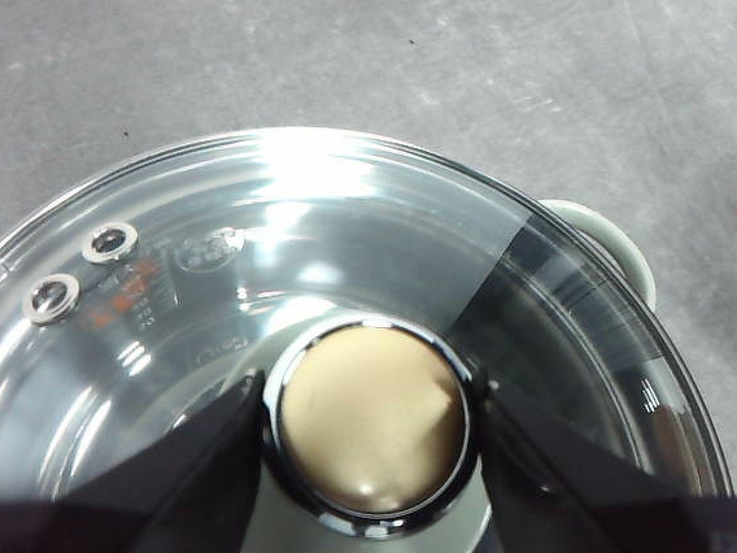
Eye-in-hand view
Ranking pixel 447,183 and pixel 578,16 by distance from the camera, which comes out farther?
Pixel 578,16.
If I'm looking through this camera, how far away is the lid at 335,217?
0.222 m.
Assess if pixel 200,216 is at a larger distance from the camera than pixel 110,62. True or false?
False.
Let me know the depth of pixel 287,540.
0.126 m.
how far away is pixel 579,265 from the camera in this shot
0.217 m.
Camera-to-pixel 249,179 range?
0.215 m.
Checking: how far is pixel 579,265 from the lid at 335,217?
0.092 m.
